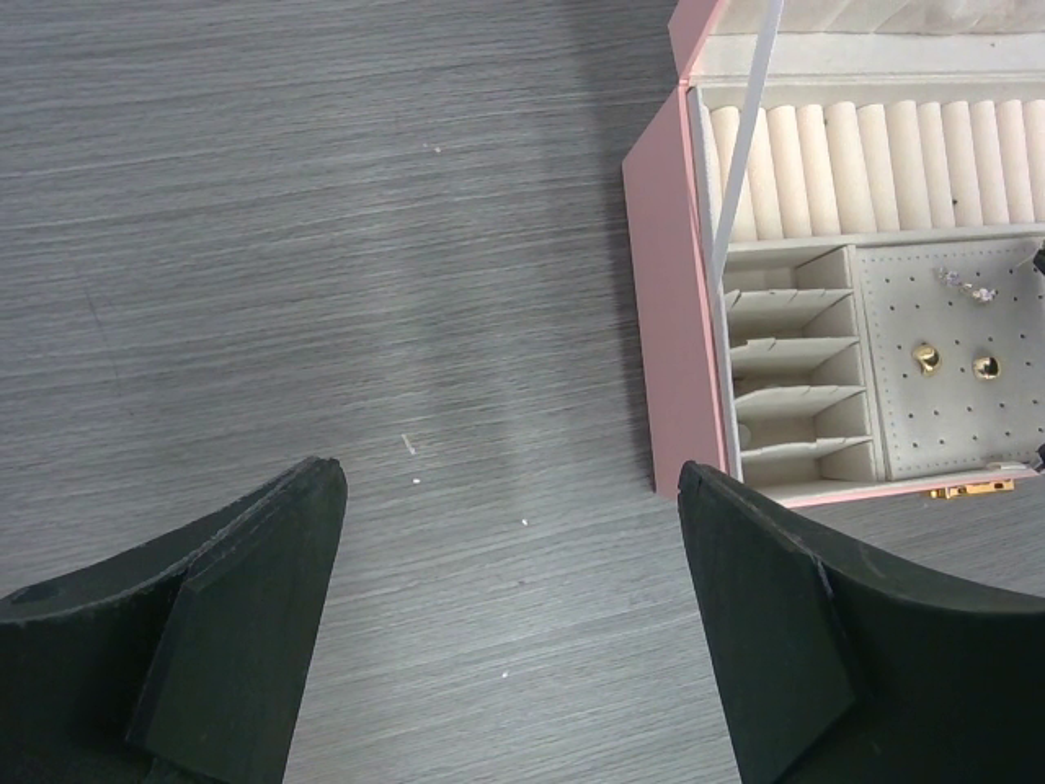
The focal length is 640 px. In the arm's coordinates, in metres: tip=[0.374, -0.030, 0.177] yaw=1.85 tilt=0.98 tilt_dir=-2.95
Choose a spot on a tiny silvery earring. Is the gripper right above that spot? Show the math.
Tiny silvery earring: at (985, 366)
Spot straight below the gripper: (468, 466)
Offset right in the image ~ 0.209 m
Offset up in the image ~ 0.041 m
Image right, in the arm's axes = (cos(yaw), sin(yaw)) = (cos(1.85), sin(1.85)) = (-0.276, 0.961)
Image up, in the arm's axes = (-sin(yaw), cos(yaw)) = (-0.961, -0.276)
Move = offset right * image right + offset up * image up = 0.209 * (-0.276, 0.961) + 0.041 * (-0.961, -0.276) = (-0.097, 0.190) m
New position = tip + move = (0.374, -0.030) + (-0.097, 0.190) = (0.277, 0.160) m
Distance to move = sqrt((-0.097)**2 + 0.190**2) = 0.213 m
Lined up (within 0.02 m)? 0.213 >= 0.02, so no
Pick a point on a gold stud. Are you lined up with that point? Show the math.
Gold stud: at (926, 358)
Spot straight below the gripper: (468, 466)
Offset right in the image ~ 0.181 m
Offset up in the image ~ 0.044 m
Image right, in the arm's axes = (cos(yaw), sin(yaw)) = (cos(1.85), sin(1.85)) = (-0.276, 0.961)
Image up, in the arm's axes = (-sin(yaw), cos(yaw)) = (-0.961, -0.276)
Move = offset right * image right + offset up * image up = 0.181 * (-0.276, 0.961) + 0.044 * (-0.961, -0.276) = (-0.092, 0.162) m
New position = tip + move = (0.374, -0.030) + (-0.092, 0.162) = (0.282, 0.132) m
Distance to move = sqrt((-0.092)**2 + 0.162**2) = 0.186 m
Lined up (within 0.02 m)? 0.186 >= 0.02, so no
